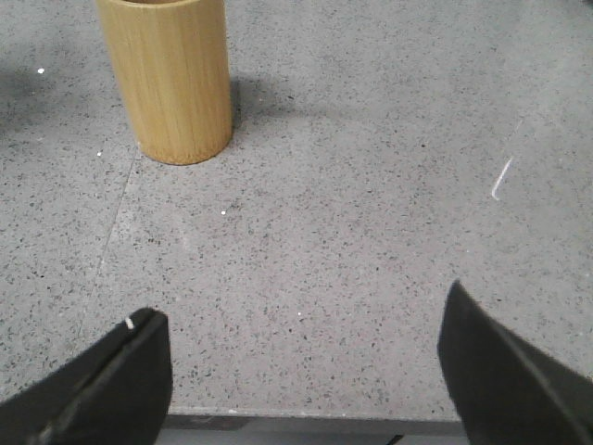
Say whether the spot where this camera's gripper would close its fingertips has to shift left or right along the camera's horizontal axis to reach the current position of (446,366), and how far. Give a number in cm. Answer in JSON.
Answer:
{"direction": "right", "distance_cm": 3.4}

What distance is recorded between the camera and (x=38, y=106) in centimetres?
39.8

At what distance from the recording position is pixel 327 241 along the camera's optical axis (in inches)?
12.77

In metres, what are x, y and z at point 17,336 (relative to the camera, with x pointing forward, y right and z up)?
(0.274, -0.165, -0.074)

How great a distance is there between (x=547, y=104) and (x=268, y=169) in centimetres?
27.2

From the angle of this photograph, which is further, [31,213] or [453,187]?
[453,187]

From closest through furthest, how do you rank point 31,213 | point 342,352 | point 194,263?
1. point 342,352
2. point 194,263
3. point 31,213

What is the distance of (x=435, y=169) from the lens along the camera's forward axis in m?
0.372

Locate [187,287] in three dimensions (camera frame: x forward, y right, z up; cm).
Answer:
(29.8, -6.9, -5.0)

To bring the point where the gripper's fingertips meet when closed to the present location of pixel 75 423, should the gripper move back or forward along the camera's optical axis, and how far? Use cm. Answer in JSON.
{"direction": "back", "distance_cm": 4.5}

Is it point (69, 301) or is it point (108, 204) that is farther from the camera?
point (108, 204)

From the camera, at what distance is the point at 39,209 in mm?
331

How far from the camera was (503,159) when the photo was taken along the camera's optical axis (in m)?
0.381

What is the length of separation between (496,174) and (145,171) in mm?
280

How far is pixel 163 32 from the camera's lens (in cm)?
27.4

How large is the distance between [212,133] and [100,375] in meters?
0.285

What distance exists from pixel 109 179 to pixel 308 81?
0.203 m

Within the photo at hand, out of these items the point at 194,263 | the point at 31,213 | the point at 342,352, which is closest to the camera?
the point at 342,352

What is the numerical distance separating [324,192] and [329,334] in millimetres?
115

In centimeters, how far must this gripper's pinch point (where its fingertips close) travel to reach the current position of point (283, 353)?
16.6

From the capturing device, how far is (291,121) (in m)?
0.400

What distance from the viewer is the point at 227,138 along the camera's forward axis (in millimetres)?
375

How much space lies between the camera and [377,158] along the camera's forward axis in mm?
377

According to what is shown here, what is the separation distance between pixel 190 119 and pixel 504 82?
12.12 inches

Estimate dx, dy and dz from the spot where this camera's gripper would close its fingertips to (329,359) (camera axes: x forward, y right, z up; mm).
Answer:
(156, 18, -56)

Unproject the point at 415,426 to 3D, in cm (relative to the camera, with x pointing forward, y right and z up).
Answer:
(25.9, 6.9, -12.1)

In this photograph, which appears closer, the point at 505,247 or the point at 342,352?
the point at 342,352
